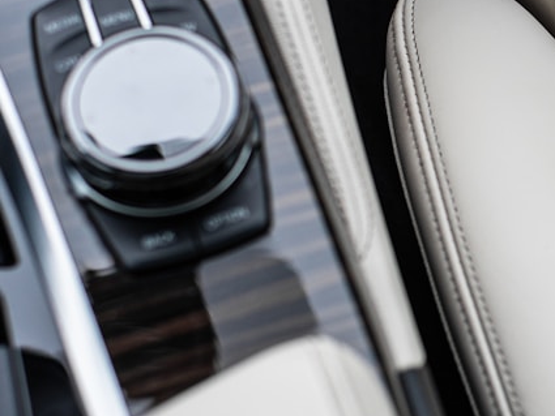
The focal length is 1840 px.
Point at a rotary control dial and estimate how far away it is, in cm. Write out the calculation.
Pixel: (156, 121)
Opposite edges: (60, 115), (253, 129)
Size in the image = sqrt((253 - 60)**2 + (129 - 115)**2) = 194 px
Physical size ~ 5.4 cm
Distance from the camera = focal length * physical size / size in the image = 1840 * 5.4 / 194 = 51.2 cm
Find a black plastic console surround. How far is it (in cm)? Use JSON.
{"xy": [152, 118], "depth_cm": 51.1}
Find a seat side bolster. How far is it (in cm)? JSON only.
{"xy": [551, 380], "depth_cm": 56.5}
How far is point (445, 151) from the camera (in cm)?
61.1
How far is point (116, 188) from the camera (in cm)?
51.2
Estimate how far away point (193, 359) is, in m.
0.512
